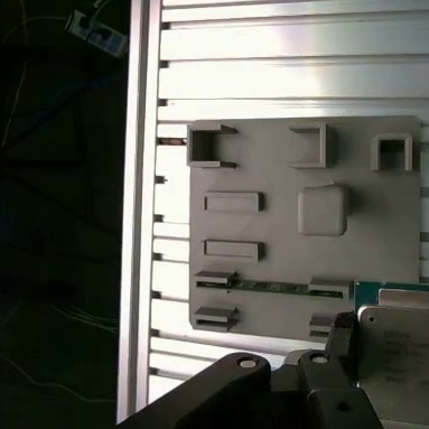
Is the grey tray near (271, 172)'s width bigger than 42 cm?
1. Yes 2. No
2. No
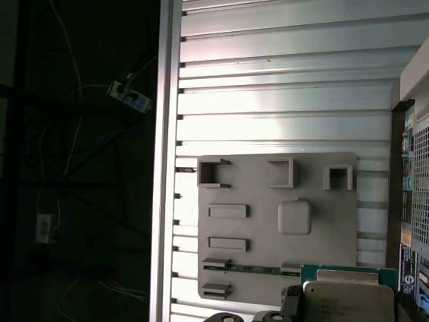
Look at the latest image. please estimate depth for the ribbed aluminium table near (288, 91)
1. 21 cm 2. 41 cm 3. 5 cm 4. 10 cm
2. 41 cm
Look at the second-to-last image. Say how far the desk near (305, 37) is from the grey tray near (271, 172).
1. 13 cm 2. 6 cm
1. 13 cm
